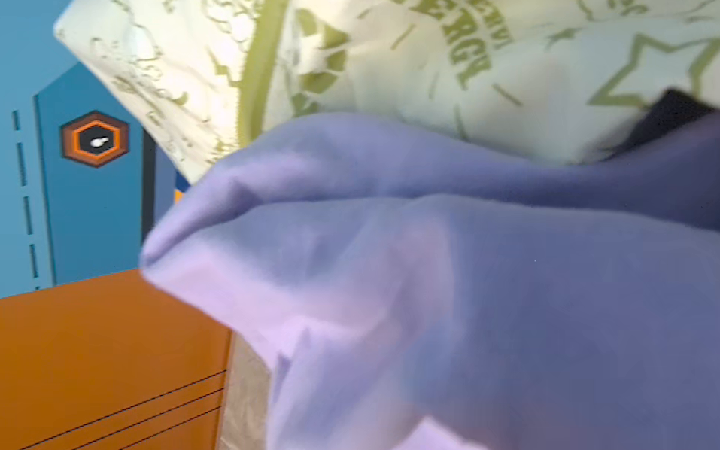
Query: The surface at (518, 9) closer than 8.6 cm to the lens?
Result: No.
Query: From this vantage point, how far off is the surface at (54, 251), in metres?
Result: Roughly 0.487 m from the viewpoint.
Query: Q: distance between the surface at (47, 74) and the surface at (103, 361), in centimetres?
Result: Roughly 29.9 cm in a straight line.
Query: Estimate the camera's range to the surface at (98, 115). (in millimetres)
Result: It's about 434 mm away.
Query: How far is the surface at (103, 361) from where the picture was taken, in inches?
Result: Looks like 23.3 in.
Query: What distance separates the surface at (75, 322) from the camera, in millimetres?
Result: That's 543 mm.
